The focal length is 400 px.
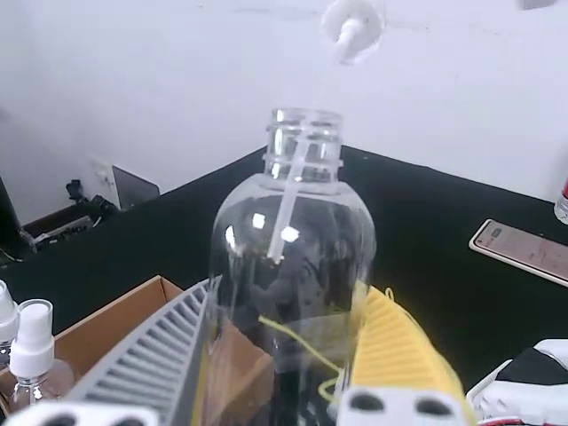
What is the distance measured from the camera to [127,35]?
1060 mm

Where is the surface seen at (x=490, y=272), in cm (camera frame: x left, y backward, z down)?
(-25.5, -47.7, 7.5)

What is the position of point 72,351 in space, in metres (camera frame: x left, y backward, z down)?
(0.162, -0.326, 0.115)

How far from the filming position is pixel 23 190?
1.68 meters

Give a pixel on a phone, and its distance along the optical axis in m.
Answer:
[524, 248], 0.510 m

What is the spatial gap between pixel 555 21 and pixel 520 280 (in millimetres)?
321

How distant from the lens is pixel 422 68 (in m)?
0.62

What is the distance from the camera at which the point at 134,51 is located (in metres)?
1.07

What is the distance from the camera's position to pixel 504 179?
24.48 inches

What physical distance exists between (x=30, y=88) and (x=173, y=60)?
0.82 m

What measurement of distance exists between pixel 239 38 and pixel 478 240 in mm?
600

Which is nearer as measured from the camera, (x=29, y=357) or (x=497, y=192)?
(x=29, y=357)

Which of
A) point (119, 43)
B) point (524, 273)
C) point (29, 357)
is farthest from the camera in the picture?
point (119, 43)

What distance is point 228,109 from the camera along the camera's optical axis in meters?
0.95

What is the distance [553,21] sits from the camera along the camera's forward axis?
49.6 centimetres

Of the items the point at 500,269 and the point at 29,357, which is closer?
the point at 29,357

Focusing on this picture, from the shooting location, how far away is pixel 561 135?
1.790 ft

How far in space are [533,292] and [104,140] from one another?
131.6cm
